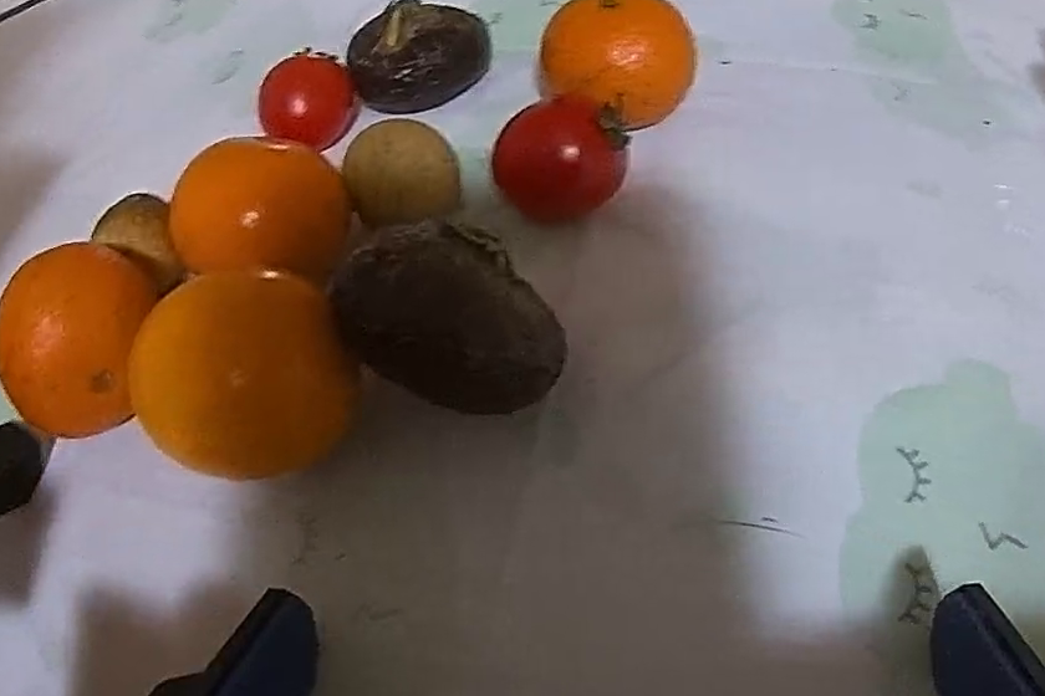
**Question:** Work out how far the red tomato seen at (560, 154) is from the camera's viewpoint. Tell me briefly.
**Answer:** Maybe 154 millimetres.

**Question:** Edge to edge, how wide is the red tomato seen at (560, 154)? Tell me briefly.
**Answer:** 28 millimetres, roughly.

